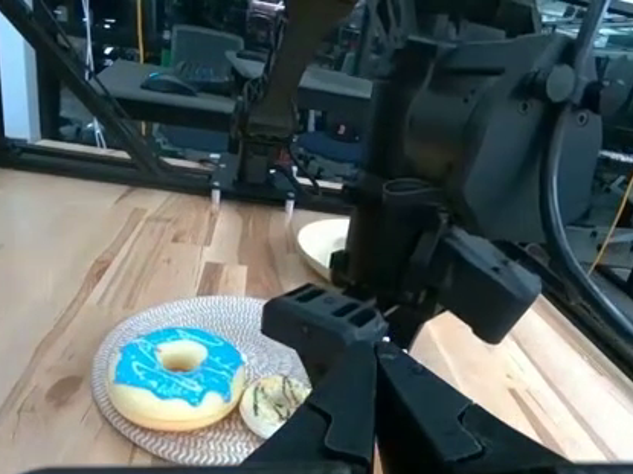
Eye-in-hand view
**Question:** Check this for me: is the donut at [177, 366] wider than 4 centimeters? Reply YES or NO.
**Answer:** YES

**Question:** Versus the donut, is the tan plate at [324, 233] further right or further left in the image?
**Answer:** right

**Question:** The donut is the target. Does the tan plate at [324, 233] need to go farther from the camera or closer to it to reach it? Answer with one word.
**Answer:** closer

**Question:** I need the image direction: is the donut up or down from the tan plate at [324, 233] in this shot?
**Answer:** down

